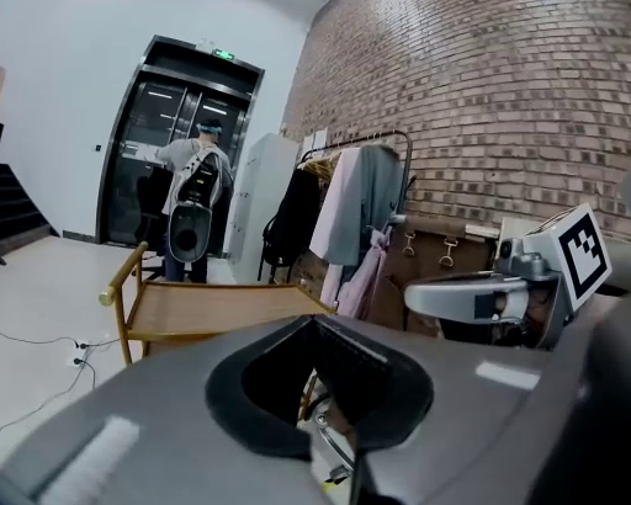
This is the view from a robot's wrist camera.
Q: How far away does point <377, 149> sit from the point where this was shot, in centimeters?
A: I'd estimate 72.6 cm.
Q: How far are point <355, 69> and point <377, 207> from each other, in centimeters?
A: Approximately 162.4 cm.
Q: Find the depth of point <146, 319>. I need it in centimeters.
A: About 36.8 cm.
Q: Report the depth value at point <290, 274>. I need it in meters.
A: 1.799 m.
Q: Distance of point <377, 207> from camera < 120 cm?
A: yes
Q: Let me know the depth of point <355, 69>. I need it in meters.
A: Looks like 1.277 m.
